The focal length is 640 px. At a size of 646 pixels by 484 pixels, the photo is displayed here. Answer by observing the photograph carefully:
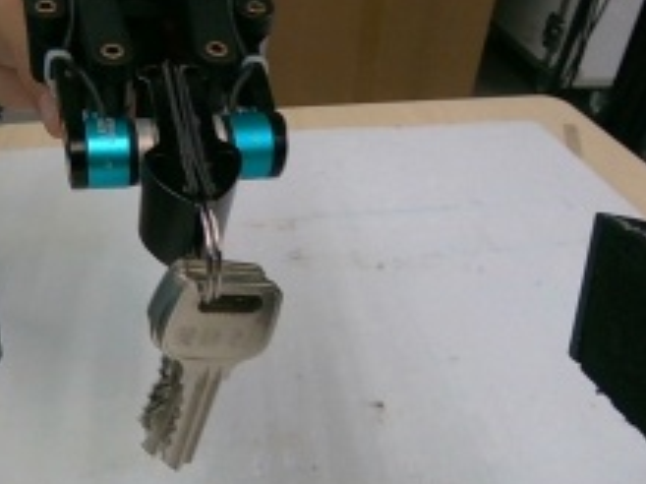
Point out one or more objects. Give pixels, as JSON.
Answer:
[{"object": "key ring", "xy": [207, 234]}]

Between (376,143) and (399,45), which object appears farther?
(399,45)

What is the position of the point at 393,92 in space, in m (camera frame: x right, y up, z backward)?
(0.219, 0.479, -2.106)

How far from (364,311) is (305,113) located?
286 mm

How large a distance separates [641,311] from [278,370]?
10.85 inches

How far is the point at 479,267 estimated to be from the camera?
44.1cm

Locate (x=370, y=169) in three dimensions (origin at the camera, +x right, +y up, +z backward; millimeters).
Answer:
(36, 59, -532)

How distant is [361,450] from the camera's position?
1.044 ft

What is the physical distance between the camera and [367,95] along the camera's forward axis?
2.088m

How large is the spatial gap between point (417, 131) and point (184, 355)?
1.633 feet

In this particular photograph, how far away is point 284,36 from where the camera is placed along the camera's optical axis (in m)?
1.914

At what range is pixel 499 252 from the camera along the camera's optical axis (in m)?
0.457

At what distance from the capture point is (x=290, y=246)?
17.35 inches

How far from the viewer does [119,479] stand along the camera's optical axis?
0.940 ft

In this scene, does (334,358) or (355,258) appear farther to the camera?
(355,258)

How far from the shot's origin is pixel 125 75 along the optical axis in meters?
0.140

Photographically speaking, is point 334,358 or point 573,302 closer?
point 334,358

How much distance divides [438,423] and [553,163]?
304mm
